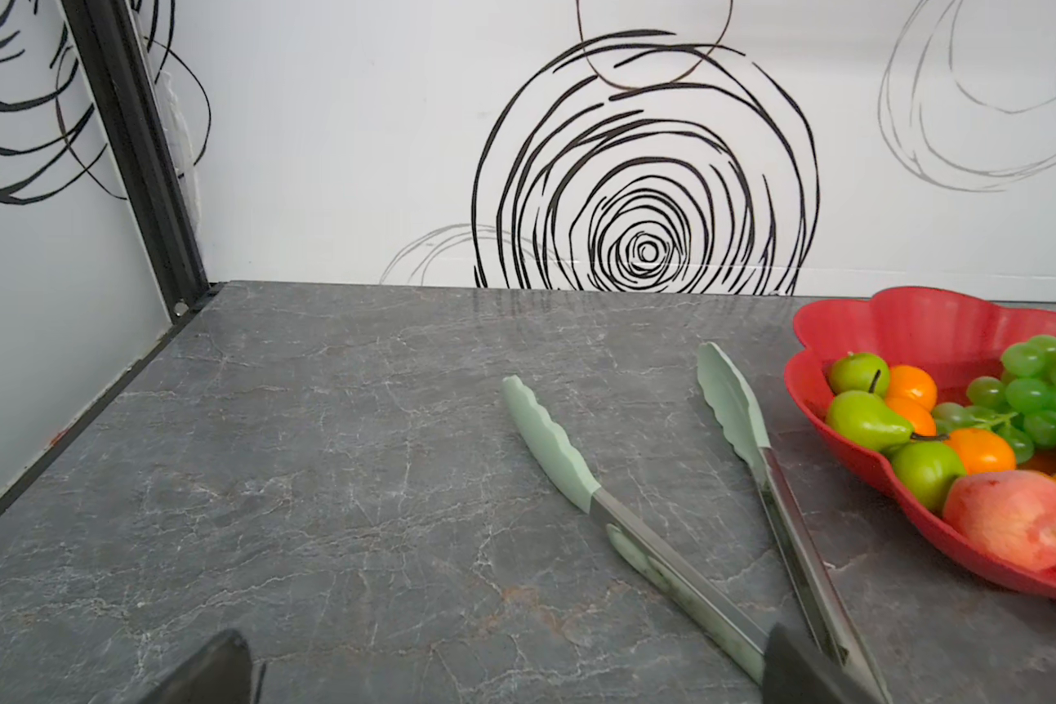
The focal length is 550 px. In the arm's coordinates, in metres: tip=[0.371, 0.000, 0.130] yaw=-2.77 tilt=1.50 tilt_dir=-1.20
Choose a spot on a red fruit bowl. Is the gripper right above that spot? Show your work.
Red fruit bowl: pixel (942, 331)
Going straight down, the gripper lands: below the image
Error right in the image ≈ 0.298 m
Error up in the image ≈ 0.265 m
Image right, in the arm's axes = (cos(yaw), sin(yaw)) = (cos(-2.77), sin(-2.77)) = (-0.932, -0.363)
Image up, in the arm's axes = (-sin(yaw), cos(yaw)) = (0.363, -0.932)
Move = error right × image right + error up × image up = 0.298 × (-0.932, -0.363) + 0.265 × (0.363, -0.932) = (-0.182, -0.355) m
Target = tip + move = (0.371, 0.000) + (-0.182, -0.355) = (0.189, -0.355) m
Distance to move = √((-0.182)² + (-0.355)²) = 0.399 m
Lined up (within 0.02 m)? 0.399 ≥ 0.02, so no
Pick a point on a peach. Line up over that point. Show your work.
Peach: pixel (1013, 511)
Going straight down, the gripper lands: below the image
Error right in the image ≈ 0.198 m
Error up in the image ≈ 0.095 m
Image right, in the arm's axes = (cos(yaw), sin(yaw)) = (cos(-2.77), sin(-2.77)) = (-0.932, -0.363)
Image up, in the arm's axes = (-sin(yaw), cos(yaw)) = (0.363, -0.932)
Move = error right × image right + error up × image up = 0.198 × (-0.932, -0.363) + 0.095 × (0.363, -0.932) = (-0.150, -0.160) m
Target = tip + move = (0.371, 0.000) + (-0.150, -0.160) = (0.221, -0.160) m
Distance to move = √((-0.150)² + (-0.160)²) = 0.219 m
Lined up already (within 0.02 m)? 0.219 ≥ 0.02, so no
